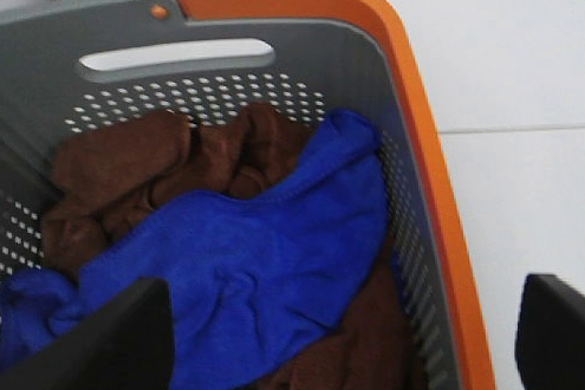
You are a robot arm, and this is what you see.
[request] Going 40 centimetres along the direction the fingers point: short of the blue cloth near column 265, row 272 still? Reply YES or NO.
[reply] NO
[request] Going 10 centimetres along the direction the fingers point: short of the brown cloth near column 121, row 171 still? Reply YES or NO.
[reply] YES
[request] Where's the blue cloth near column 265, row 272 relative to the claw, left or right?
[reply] Left
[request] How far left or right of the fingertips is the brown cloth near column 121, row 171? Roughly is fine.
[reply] 14 centimetres to the left
